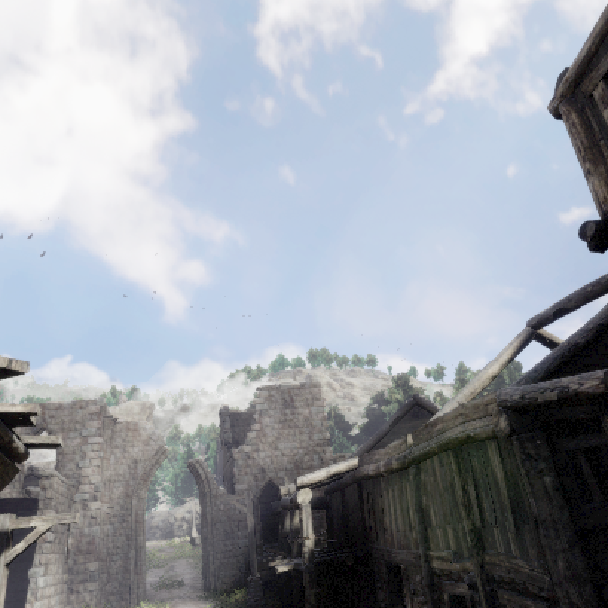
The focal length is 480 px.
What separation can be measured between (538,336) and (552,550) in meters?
8.98

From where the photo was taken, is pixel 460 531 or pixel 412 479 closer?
pixel 460 531

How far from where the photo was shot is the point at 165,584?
25647 millimetres

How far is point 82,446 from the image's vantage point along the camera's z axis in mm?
25195

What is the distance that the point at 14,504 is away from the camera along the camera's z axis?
2082cm

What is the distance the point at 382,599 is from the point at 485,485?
24.7 ft

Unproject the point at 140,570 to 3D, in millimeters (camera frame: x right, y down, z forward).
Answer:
(-8383, 13709, 23571)

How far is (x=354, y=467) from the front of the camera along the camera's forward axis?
54.9 feet

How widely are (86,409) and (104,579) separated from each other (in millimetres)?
8702

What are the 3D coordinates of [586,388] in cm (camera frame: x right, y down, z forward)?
(405, 125, 677)

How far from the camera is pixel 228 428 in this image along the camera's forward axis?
31.7 meters

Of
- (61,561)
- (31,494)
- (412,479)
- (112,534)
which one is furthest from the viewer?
(112,534)

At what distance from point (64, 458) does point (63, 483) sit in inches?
113

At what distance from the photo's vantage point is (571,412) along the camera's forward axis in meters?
8.65

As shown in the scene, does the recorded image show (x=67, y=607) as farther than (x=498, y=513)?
Yes

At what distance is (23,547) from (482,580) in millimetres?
8985

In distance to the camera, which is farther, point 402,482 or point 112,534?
point 112,534

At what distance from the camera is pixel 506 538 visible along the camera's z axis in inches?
336

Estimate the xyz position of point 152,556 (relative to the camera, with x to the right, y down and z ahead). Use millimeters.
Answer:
(-12273, 20564, 37274)

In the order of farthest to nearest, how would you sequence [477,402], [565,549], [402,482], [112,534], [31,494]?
[112,534]
[31,494]
[402,482]
[477,402]
[565,549]

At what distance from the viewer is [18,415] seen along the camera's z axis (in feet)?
21.8

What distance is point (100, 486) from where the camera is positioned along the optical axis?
2443cm

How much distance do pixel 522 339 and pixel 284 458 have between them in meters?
17.4
